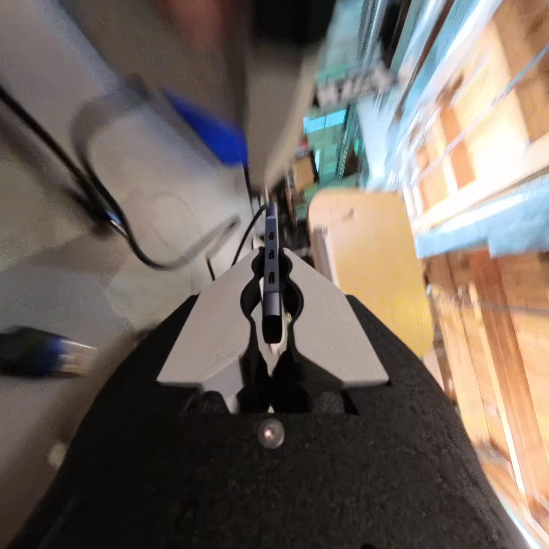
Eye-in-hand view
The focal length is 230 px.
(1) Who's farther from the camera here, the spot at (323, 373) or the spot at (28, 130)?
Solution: The spot at (28, 130)
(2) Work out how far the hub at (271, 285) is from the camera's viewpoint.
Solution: 4.2 in
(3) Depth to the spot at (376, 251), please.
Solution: 17.1 in
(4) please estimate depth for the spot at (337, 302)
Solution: 3.6 in
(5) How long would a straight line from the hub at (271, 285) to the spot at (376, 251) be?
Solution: 15.1 in
